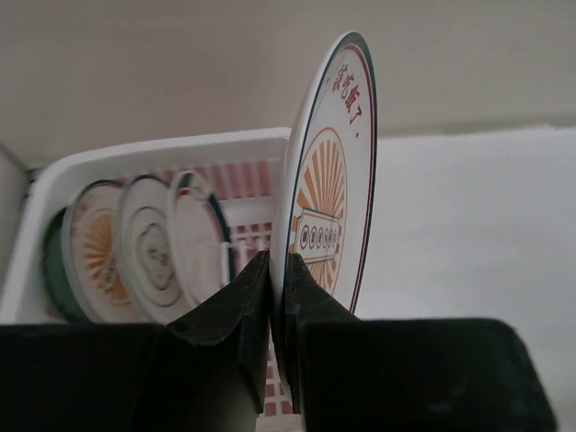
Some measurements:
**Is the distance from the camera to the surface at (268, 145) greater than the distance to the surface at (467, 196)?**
No

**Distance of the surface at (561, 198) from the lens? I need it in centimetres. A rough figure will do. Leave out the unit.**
57

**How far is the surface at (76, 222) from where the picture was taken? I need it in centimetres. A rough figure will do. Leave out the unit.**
36

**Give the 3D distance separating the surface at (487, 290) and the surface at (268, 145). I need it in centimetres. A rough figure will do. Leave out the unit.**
36

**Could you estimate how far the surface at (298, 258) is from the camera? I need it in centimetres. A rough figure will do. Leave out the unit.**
13

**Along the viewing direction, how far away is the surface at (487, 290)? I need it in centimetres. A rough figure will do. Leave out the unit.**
49

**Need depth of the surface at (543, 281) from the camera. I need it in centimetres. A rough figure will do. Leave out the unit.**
49

